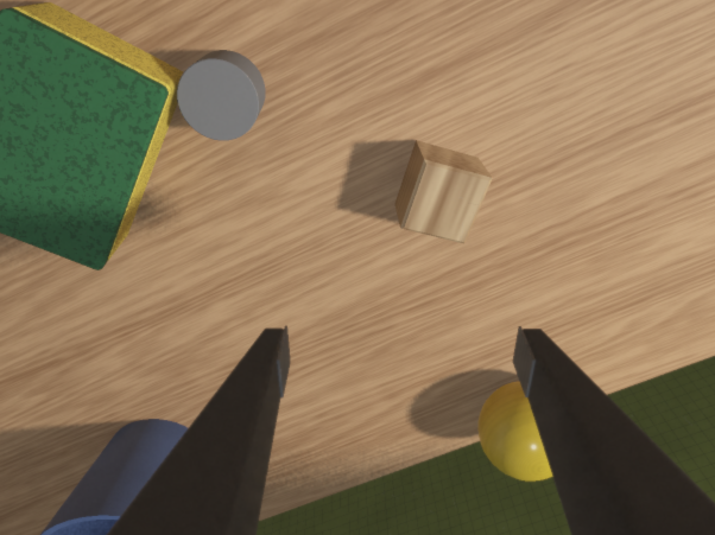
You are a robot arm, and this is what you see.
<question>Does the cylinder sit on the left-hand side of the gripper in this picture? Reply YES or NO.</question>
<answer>YES.</answer>
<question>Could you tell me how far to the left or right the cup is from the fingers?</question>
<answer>Left 14.5 centimetres.</answer>
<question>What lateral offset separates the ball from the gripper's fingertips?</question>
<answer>Right 6.8 centimetres.</answer>
